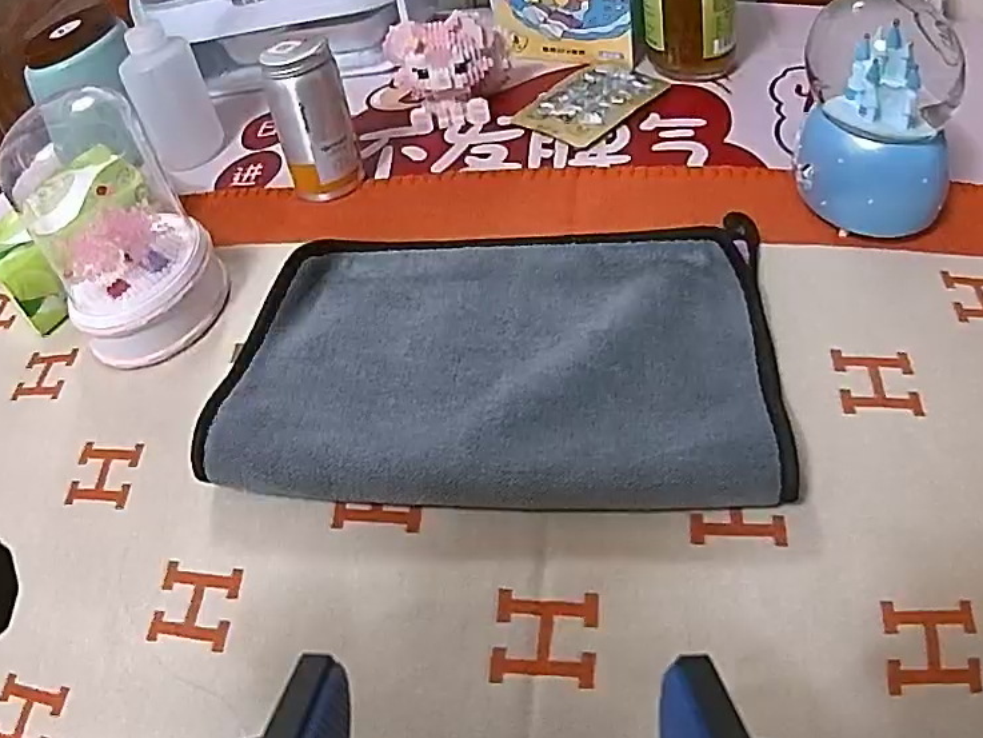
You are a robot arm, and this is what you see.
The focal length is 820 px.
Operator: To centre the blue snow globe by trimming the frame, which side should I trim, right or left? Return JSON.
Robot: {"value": "left"}
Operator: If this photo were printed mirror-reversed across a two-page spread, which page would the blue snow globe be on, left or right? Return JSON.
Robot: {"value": "left"}
